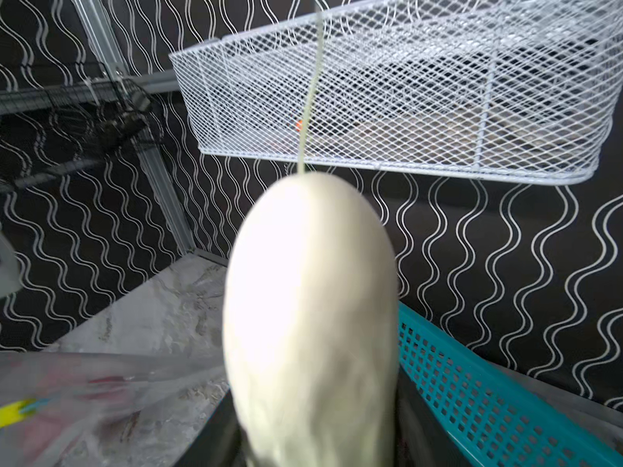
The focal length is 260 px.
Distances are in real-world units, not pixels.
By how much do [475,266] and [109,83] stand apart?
75.4 cm

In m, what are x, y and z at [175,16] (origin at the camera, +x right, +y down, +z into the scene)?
(-0.233, -0.350, 0.450)

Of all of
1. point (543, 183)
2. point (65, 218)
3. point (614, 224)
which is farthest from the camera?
point (65, 218)

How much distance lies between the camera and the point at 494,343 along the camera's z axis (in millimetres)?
386

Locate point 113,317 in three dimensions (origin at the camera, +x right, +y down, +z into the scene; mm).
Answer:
(-409, 163, 565)

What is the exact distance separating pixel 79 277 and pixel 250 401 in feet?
2.410

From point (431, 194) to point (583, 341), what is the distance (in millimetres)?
251

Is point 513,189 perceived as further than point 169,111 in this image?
No

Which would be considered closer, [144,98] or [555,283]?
[555,283]

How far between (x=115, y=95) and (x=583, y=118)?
0.741 metres

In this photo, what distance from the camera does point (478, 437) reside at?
287 mm

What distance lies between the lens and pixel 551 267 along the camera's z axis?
11.87 inches

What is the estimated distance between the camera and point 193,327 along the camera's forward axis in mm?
512

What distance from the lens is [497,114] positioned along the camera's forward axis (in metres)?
0.153

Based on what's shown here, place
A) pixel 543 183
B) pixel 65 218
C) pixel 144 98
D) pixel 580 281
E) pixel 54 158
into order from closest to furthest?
pixel 543 183 → pixel 580 281 → pixel 144 98 → pixel 54 158 → pixel 65 218

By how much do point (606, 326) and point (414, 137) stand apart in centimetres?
33.5

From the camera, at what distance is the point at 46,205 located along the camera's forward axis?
1.765 ft

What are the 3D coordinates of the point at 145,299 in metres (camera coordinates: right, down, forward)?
(-0.367, 0.137, 0.600)

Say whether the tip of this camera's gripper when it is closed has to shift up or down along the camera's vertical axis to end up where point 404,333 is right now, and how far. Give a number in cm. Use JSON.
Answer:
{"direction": "down", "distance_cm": 7.6}

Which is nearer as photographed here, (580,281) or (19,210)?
(580,281)

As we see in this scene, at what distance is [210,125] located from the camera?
307mm

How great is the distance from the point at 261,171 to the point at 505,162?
41.9cm

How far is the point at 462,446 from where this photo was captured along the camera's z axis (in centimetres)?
30.5

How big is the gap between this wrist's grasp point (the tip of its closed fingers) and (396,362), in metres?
0.032

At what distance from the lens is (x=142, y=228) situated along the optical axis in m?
0.694

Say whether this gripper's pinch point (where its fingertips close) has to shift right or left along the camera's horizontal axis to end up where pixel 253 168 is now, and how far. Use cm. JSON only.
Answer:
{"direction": "left", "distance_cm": 11.7}

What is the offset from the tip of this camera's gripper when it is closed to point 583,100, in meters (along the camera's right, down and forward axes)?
(0.152, -0.119, 0.045)
